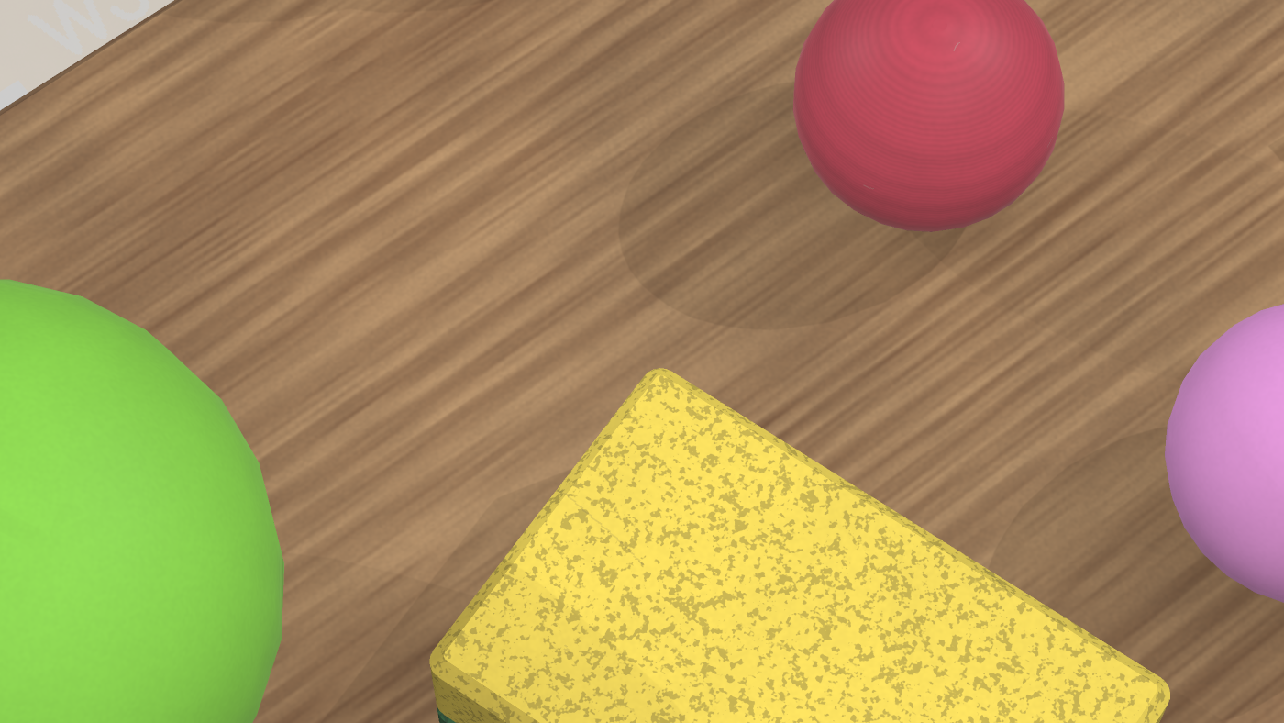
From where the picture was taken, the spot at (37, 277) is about 0.479 metres away.
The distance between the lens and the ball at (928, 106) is 0.450 metres.
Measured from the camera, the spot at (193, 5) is 0.500 metres away.
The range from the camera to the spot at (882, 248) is 0.481 metres.
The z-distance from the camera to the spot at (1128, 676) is 0.425 metres.
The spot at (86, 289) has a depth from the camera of 0.478 metres.
